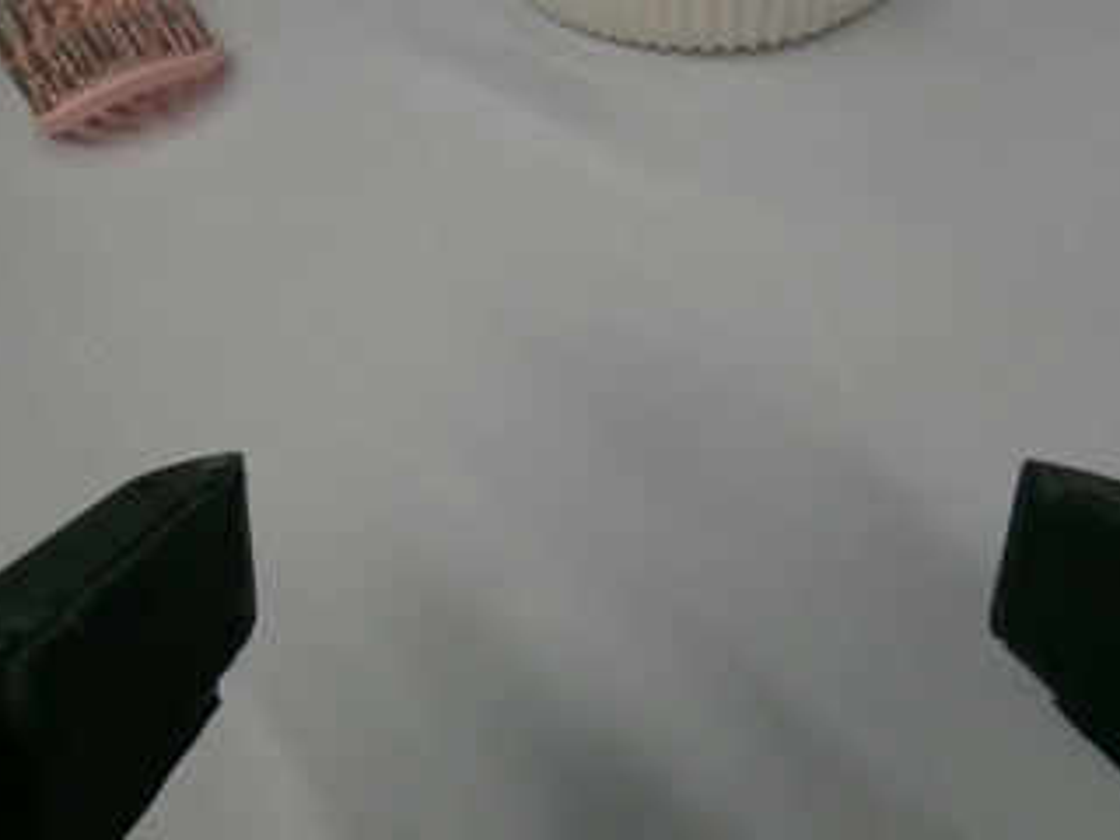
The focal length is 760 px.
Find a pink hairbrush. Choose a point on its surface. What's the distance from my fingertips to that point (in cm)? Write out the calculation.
Where the fingertips would meet: pixel (605, 464), depth ≈ 11.2 cm
Pink hairbrush: pixel (99, 57), depth ≈ 27.9 cm
Ahead = object depth − fingertip depth = 27.9 − 11.2 = 16.7 cm
Right of the fingertips ≈ -17.3 cm
Down from the fingertips ≈ -14.0 cm
Straight-line distance = √(ahead² + right² + down²) = √(16.7² + (-17.3)² + (-14.0)²) = 27.8 cm
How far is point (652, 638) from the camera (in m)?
0.139
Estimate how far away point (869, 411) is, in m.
0.162
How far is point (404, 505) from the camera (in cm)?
16.4
